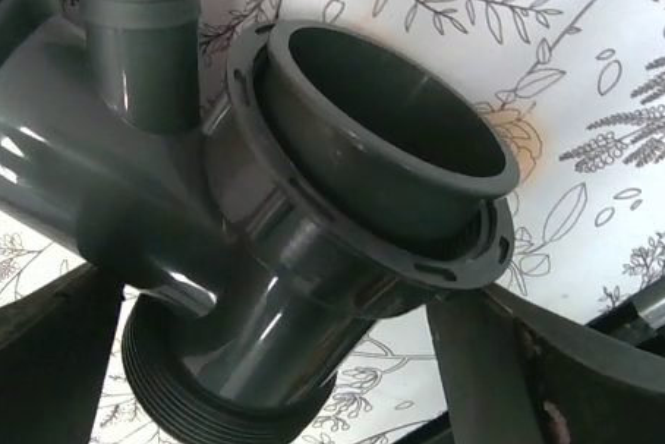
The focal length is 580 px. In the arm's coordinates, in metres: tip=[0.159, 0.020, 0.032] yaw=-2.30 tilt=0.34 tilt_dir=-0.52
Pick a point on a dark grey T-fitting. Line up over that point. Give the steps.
Dark grey T-fitting: at (331, 198)
Where the gripper would land: (273, 267)
Gap right in the image: about 0.013 m
Gap up in the image: about 0.041 m
Image right, in the arm's axes = (cos(yaw), sin(yaw)) = (cos(-2.30), sin(-2.30)) = (-0.666, -0.746)
Image up, in the arm's axes = (-sin(yaw), cos(yaw)) = (0.746, -0.666)
Move = gap right * image right + gap up * image up = 0.013 * (-0.666, -0.746) + 0.041 * (0.746, -0.666) = (0.022, -0.037) m
New position = tip + move = (0.159, 0.020) + (0.022, -0.037) = (0.181, -0.017) m
Length of the move = sqrt(0.022^2 + (-0.037)^2) = 0.043 m
Lined up to begin with (within 0.02 m)? 0.043 >= 0.02, so no
